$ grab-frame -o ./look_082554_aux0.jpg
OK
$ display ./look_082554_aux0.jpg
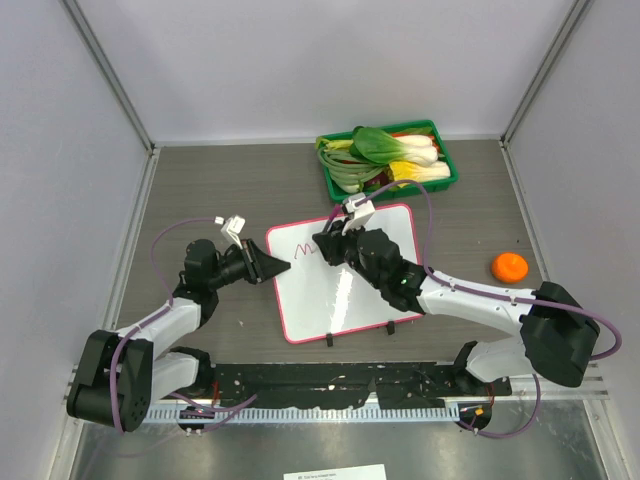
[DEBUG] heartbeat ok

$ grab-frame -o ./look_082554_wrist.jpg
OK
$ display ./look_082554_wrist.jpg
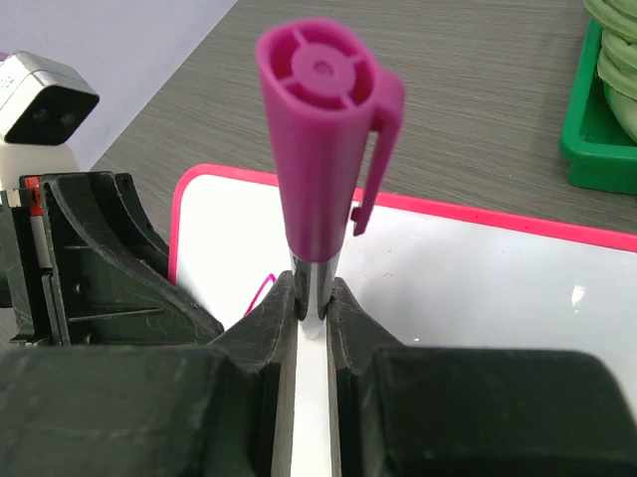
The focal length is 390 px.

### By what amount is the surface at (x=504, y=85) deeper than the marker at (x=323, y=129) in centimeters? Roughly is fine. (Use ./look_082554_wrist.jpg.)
about 35 cm

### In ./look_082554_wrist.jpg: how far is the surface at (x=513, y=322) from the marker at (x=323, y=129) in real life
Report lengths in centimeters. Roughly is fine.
about 13 cm

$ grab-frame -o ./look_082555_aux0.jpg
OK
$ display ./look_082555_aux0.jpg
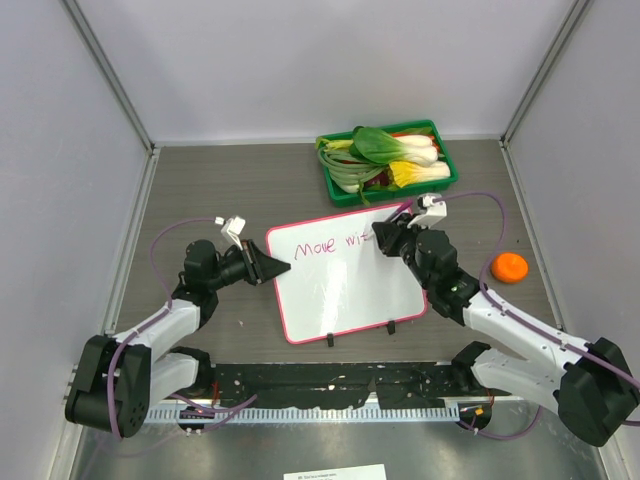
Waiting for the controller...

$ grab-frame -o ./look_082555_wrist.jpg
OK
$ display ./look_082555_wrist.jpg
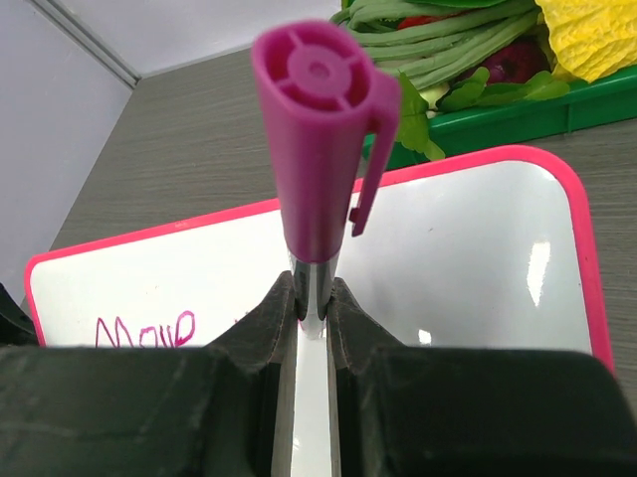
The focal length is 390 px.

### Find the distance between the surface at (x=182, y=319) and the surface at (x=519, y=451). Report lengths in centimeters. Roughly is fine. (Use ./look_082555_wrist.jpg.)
about 22 cm

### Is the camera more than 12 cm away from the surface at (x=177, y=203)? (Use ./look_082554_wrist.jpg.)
yes

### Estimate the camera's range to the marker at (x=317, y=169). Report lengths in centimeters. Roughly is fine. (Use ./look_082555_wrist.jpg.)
about 5 cm

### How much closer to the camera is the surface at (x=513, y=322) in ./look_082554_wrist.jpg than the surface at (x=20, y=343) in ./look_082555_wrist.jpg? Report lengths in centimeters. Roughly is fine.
14 cm

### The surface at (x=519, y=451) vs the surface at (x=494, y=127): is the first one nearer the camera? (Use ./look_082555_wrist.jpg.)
yes

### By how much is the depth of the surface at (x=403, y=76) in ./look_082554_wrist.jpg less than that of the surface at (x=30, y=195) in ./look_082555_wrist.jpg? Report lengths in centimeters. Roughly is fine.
22 cm

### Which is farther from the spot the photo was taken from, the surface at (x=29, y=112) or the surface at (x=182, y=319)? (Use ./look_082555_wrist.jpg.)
the surface at (x=29, y=112)

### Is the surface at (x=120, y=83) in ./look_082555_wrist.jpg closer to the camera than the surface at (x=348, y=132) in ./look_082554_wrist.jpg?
no

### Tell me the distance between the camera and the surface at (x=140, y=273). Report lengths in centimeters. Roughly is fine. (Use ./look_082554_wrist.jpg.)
about 21 cm

